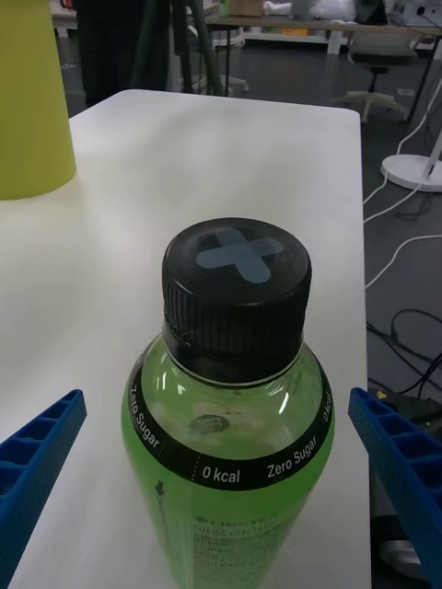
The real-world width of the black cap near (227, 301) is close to 28 mm.
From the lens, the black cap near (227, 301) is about 63 mm away.
